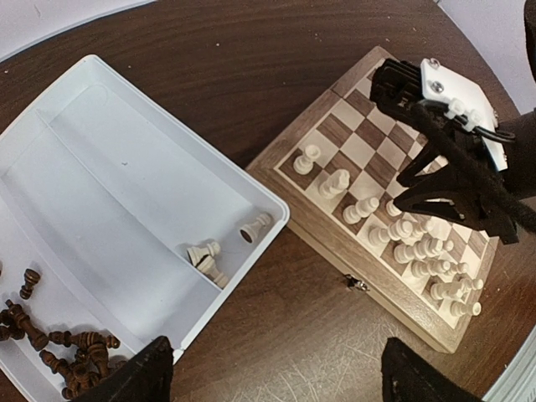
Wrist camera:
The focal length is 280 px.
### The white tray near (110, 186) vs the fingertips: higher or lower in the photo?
higher

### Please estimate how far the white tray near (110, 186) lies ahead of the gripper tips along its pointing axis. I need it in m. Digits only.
0.154

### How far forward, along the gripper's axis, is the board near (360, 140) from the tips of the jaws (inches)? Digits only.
8.6

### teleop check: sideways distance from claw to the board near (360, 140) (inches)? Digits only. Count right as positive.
3.3

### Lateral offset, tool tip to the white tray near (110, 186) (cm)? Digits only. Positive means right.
-15.4

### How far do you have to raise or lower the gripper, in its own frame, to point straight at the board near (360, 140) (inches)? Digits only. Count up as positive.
1.5

